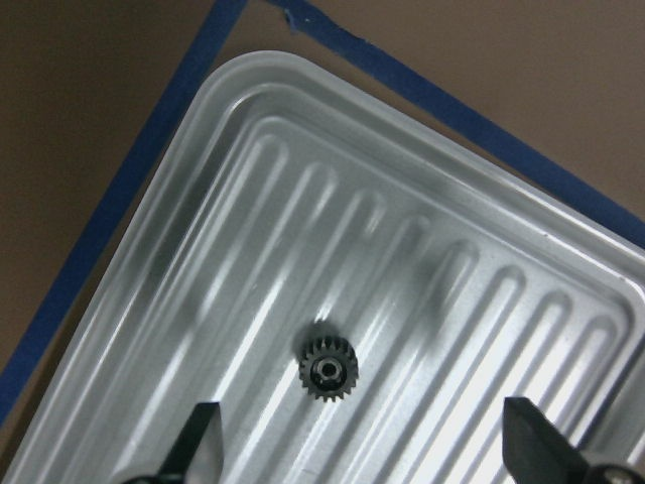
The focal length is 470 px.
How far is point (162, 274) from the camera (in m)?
0.17
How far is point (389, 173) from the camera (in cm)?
16.8
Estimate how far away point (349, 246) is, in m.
0.17
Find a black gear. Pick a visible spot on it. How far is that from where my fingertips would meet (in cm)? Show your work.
Where the fingertips would meet: at (360, 414), depth ≈ 16.0 cm
Black gear: at (328, 362), depth ≈ 16.7 cm
Forward = object depth - fingertip depth = 16.7 - 16.0 = 0.7 cm
Right of the fingertips ≈ -1.1 cm
Down from the fingertips ≈ -1.6 cm
Straight-line distance = √(forward² + right² + down²) = √(0.7² + (-1.1)² + (-1.6)²) = 2.1 cm
